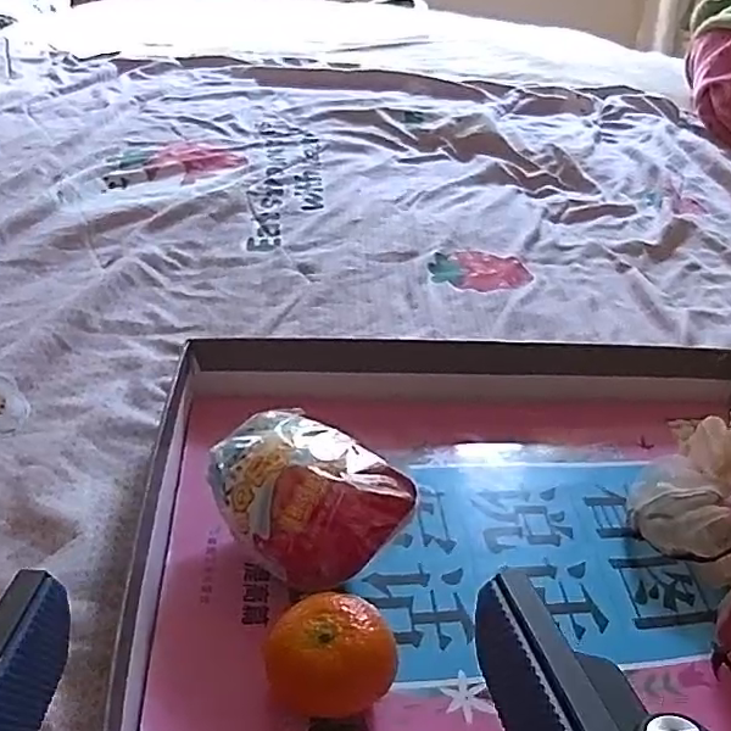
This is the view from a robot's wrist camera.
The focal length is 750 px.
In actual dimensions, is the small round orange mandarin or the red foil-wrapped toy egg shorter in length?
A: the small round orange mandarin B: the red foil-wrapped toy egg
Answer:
A: the small round orange mandarin
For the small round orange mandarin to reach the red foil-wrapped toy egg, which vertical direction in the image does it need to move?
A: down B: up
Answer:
B: up
